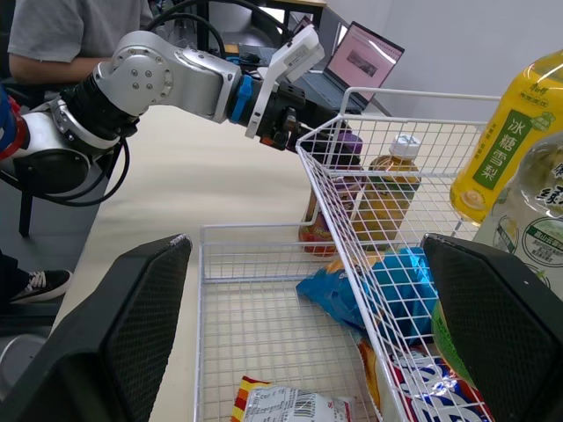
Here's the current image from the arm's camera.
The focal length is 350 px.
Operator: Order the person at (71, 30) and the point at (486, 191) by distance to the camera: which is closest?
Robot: the point at (486, 191)
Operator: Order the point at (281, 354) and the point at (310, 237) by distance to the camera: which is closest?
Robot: the point at (281, 354)
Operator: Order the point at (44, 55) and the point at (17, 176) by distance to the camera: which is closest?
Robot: the point at (17, 176)
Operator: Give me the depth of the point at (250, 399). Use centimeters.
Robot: 28.3 cm
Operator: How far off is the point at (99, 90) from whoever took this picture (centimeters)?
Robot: 32.1 cm
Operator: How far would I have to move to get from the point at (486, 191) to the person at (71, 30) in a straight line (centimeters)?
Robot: 95.7 cm
